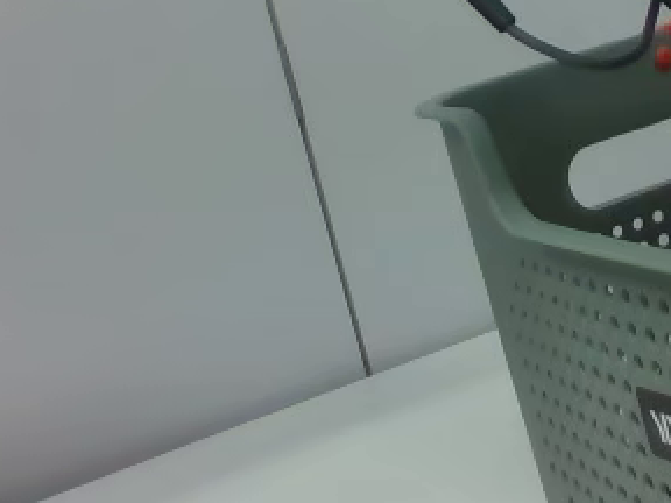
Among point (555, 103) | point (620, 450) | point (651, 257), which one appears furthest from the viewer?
point (555, 103)

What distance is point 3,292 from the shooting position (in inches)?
33.26

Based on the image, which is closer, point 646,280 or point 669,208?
point 646,280

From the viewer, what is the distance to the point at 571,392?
47.2 cm

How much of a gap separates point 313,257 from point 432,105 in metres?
0.376

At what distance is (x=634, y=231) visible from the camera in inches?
22.71

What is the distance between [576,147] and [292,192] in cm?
33.5

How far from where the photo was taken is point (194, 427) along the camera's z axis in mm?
887

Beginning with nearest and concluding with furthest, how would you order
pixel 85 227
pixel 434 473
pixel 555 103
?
pixel 555 103, pixel 434 473, pixel 85 227

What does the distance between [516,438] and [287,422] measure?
17.2 centimetres

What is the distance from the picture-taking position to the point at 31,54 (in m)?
0.823

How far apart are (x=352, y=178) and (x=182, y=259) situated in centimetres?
11.6

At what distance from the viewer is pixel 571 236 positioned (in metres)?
0.424

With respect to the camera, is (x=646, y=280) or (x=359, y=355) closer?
(x=646, y=280)

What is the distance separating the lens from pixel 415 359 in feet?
2.959

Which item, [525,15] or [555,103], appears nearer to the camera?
[555,103]

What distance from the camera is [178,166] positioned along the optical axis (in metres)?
0.856

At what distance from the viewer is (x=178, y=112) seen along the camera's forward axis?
0.850m

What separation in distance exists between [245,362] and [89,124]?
17.6 centimetres

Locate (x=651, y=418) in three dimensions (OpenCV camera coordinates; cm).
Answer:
(9.4, 5.0, 42.0)

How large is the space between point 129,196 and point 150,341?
3.54 inches

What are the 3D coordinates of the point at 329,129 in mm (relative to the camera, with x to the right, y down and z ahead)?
(-4, -76, 874)

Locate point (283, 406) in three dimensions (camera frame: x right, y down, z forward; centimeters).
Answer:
(-3.3, 9.7, 89.7)
